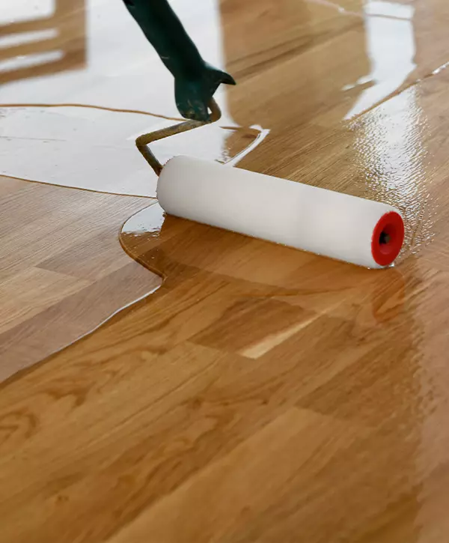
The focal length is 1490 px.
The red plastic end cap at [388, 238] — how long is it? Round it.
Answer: 5 cm
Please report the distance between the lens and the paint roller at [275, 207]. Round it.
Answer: 131 cm
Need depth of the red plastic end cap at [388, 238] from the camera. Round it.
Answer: 128 cm
